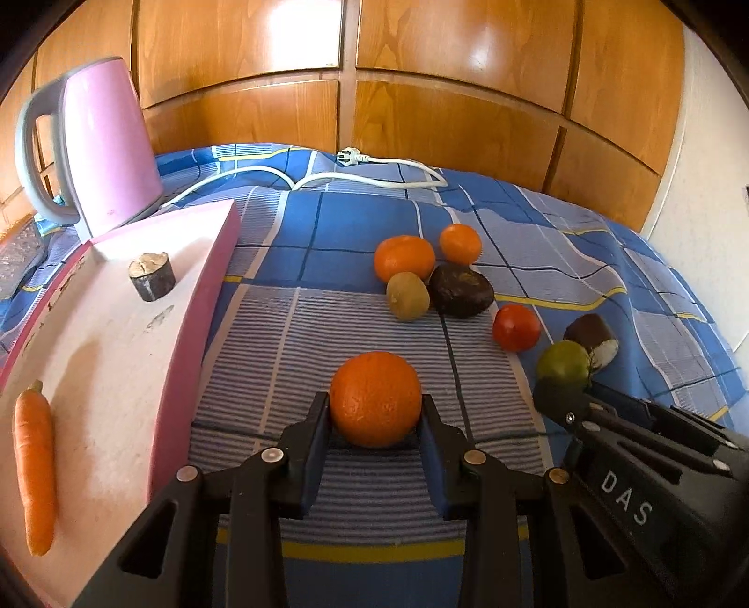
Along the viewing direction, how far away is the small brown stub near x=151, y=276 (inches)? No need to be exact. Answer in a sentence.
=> The distance from the camera to the small brown stub near x=151, y=276 is 6 in.
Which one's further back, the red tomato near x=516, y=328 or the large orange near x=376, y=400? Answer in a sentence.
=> Of the two, the red tomato near x=516, y=328 and the large orange near x=376, y=400, the farther is the red tomato.
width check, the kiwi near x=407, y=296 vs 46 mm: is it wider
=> no
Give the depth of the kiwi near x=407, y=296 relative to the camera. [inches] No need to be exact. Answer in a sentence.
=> The camera is separated from the kiwi near x=407, y=296 by 6 in.
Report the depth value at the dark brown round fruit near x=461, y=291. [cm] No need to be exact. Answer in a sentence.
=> Relative to the camera, the dark brown round fruit near x=461, y=291 sits at a depth of 17 cm.
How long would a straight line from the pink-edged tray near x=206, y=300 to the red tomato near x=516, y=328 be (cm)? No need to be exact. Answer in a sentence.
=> The real-world distance between the pink-edged tray near x=206, y=300 and the red tomato near x=516, y=328 is approximately 18 cm.
